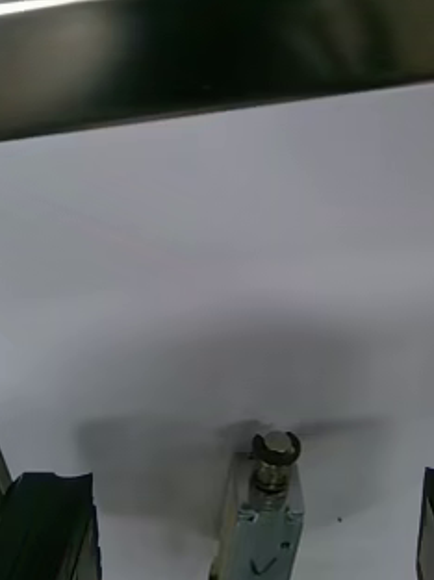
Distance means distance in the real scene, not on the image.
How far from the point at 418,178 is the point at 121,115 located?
47 millimetres

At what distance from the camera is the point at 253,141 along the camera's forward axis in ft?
0.28

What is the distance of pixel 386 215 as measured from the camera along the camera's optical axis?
9.4cm

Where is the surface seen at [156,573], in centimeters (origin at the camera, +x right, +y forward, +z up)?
(-1.0, 13.4, -4.7)

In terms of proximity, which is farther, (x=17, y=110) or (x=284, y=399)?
(x=284, y=399)

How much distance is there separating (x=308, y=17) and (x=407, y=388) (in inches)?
2.86

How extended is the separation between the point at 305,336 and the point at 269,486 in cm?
2.4

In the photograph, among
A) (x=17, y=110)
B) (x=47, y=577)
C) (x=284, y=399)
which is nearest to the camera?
(x=17, y=110)

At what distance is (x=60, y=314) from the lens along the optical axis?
0.10 meters

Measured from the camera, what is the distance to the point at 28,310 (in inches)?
3.93

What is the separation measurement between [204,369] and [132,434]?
0.053 feet

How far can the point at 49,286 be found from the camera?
0.10 meters

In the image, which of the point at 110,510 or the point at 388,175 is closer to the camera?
the point at 388,175

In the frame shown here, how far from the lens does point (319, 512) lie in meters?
0.13

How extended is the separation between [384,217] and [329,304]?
0.01m

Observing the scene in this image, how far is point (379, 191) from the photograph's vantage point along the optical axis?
9.2 cm

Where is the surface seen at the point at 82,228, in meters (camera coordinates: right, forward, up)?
(-0.017, 0.093, 0.008)

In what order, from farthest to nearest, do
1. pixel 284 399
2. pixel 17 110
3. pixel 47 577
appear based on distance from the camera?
pixel 284 399
pixel 47 577
pixel 17 110

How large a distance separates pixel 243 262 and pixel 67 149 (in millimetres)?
27

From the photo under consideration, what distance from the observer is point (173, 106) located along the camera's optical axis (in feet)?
0.19

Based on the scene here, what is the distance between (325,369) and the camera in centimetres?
10.9

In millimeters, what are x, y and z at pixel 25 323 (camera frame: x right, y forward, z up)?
(-25, 101, -4)

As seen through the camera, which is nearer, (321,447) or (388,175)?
(388,175)
